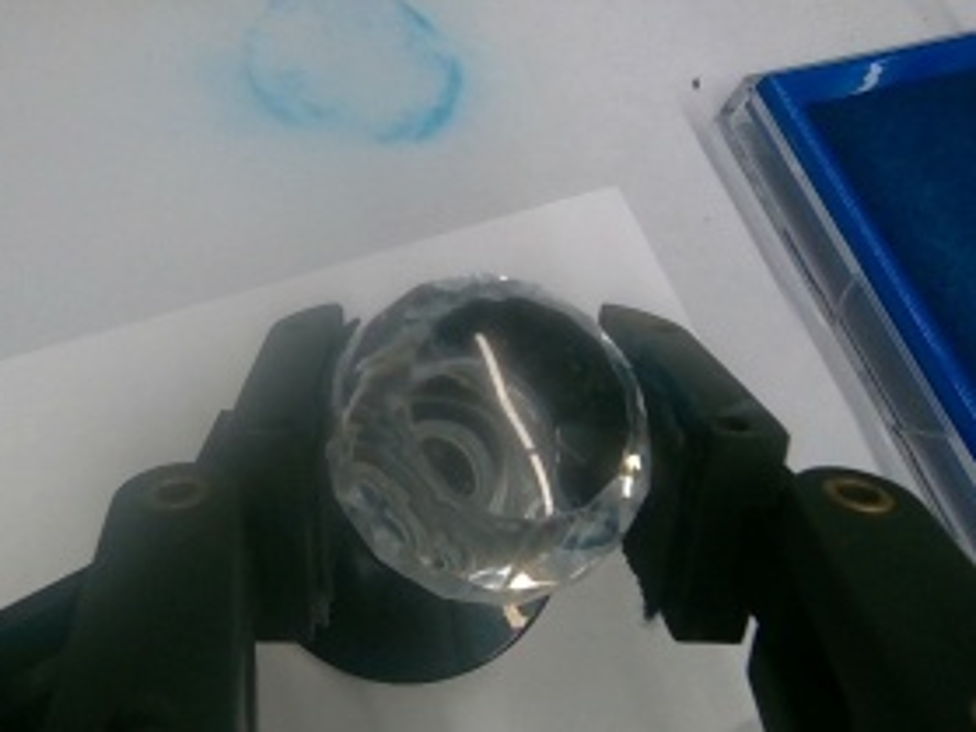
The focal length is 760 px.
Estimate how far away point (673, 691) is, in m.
0.131
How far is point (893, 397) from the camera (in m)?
0.155
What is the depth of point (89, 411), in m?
0.133
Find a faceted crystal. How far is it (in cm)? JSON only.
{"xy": [488, 453], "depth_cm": 8.7}
